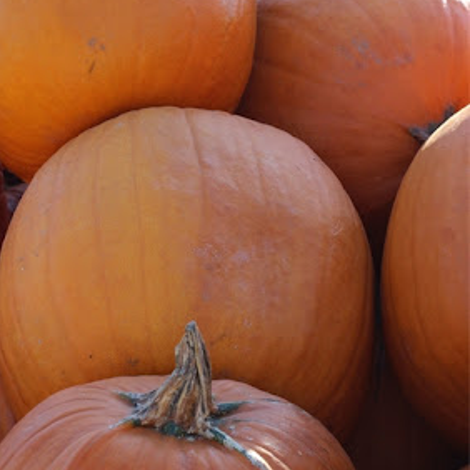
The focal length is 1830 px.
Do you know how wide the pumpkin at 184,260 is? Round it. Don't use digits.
twenty-eight centimetres

